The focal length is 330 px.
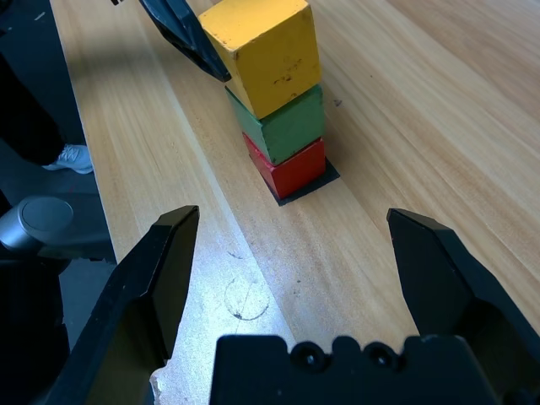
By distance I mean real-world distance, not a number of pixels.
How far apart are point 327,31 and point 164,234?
0.982 ft

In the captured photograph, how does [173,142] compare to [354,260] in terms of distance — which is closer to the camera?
[354,260]

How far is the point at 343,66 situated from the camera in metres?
0.296

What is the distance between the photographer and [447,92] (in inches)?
10.16

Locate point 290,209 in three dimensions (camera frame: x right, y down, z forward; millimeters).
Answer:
(18, 5, 240)

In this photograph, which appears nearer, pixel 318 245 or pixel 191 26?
pixel 191 26

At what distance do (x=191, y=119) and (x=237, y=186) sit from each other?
0.297 feet

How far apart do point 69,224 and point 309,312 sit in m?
0.339

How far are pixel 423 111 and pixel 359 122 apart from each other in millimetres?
49

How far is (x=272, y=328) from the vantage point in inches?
7.97

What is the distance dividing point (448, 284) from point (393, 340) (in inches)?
4.41

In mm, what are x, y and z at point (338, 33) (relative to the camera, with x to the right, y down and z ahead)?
(70, -163, 318)

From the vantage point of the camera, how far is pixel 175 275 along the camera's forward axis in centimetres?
9.9

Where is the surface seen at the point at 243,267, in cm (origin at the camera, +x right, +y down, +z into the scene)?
(-1.5, 4.4, 22.6)

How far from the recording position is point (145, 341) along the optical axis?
0.276ft

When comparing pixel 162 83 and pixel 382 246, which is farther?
pixel 162 83

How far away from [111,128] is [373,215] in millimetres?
254

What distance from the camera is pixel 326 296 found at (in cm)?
20.5

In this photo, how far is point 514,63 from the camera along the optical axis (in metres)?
0.257

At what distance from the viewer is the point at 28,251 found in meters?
0.394

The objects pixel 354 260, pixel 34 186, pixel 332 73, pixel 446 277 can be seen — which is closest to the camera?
pixel 446 277

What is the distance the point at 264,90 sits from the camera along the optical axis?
0.535 feet

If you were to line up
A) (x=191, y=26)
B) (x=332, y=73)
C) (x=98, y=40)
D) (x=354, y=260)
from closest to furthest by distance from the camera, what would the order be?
(x=191, y=26)
(x=354, y=260)
(x=332, y=73)
(x=98, y=40)
